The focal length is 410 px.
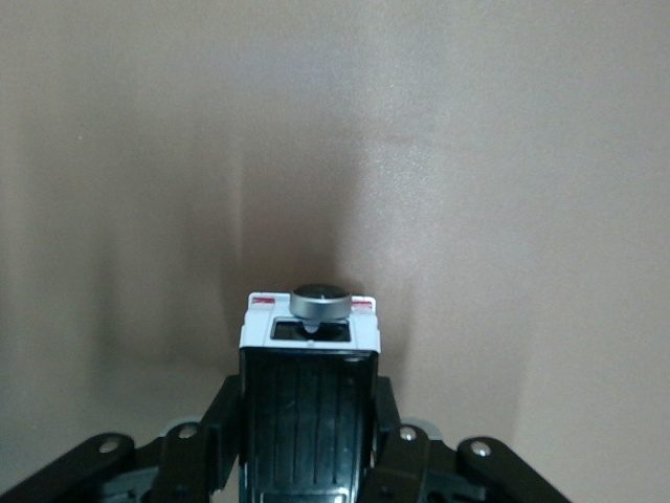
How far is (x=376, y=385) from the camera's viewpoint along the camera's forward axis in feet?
0.430

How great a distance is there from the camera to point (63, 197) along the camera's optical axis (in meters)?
0.154

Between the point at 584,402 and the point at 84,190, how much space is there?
233mm

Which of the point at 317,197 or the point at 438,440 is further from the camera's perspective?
the point at 317,197

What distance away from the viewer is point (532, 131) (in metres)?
0.161

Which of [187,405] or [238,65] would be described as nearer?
[238,65]

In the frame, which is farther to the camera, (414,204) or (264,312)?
(414,204)

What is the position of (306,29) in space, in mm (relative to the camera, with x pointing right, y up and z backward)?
(-12, 82, -148)

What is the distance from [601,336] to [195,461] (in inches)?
6.83

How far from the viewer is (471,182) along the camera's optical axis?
0.163 meters

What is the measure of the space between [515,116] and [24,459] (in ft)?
0.818

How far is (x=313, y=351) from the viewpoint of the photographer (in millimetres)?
126

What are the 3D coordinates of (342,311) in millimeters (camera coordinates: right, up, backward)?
(2, -20, -139)

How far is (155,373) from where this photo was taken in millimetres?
169

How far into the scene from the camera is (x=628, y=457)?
19.3cm

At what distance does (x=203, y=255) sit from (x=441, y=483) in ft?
0.376

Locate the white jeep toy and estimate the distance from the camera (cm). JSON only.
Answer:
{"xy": [310, 337], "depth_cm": 13.1}

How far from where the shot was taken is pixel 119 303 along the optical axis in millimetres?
162
